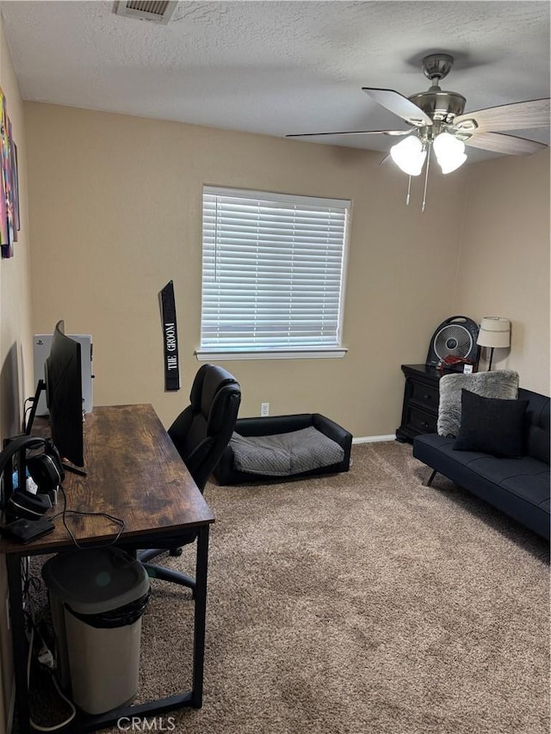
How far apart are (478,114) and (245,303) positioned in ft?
7.52

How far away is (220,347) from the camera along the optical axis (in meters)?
4.08

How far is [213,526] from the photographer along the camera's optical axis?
301 cm

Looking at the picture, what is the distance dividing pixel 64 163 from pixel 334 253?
2.14 m

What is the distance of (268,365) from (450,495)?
1.72 metres

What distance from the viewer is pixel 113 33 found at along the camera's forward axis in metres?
2.20

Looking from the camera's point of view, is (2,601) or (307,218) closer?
(2,601)

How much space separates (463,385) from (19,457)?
304cm

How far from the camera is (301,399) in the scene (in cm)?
440

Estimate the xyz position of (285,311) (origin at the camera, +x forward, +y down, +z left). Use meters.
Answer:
(4.23, -0.46, -0.08)

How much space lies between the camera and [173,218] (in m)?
3.73

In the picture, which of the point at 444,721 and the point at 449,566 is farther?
the point at 449,566

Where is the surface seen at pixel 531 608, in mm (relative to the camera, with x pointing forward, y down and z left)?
(2455, 1173, -1242)

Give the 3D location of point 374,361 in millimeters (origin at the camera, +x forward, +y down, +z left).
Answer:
(4562, -47, -896)

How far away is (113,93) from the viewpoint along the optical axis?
3.01m

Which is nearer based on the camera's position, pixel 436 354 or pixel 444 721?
pixel 444 721

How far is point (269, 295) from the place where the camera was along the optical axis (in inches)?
163

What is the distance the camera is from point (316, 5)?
6.16ft

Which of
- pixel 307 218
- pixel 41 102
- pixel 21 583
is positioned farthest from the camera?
pixel 307 218

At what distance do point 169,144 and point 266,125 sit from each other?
27.7 inches

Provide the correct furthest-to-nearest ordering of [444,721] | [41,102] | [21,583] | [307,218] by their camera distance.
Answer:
[307,218], [41,102], [444,721], [21,583]

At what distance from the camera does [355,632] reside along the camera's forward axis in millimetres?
2234

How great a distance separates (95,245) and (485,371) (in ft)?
10.6
